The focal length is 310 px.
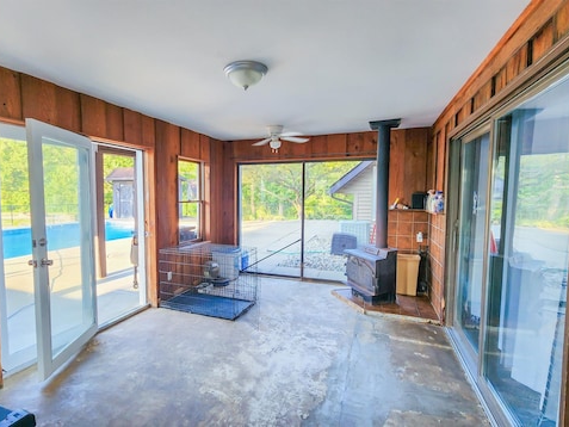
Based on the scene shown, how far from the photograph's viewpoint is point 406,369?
269cm

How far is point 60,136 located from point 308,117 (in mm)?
2681

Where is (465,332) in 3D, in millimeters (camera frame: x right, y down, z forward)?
(1664, 1108, 3057)

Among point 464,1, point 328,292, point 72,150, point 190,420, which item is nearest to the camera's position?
point 464,1

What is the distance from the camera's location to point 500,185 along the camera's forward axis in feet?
7.60

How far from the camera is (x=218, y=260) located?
4693mm

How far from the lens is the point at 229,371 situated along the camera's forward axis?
8.25 ft

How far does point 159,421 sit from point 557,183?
104 inches

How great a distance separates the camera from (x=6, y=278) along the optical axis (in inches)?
103

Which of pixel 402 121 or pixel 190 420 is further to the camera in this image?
pixel 402 121

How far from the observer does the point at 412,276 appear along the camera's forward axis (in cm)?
443

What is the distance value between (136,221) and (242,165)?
230cm

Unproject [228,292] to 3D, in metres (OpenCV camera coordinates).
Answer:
(-0.86, 1.18, 4.47)

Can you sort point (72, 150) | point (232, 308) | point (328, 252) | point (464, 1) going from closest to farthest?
point (464, 1) → point (72, 150) → point (232, 308) → point (328, 252)

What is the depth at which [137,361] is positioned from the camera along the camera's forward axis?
2.57 meters

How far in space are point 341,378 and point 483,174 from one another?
2.02m

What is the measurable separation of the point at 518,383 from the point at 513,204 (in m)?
1.09

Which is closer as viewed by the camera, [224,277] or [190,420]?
[190,420]

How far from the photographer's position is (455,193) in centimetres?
347

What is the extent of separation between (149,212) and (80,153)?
1167 mm

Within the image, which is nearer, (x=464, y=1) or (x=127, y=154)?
(x=464, y=1)

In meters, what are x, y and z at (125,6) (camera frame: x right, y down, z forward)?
(-0.81, -1.06, 1.48)

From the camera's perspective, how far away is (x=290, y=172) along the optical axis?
17.8 feet
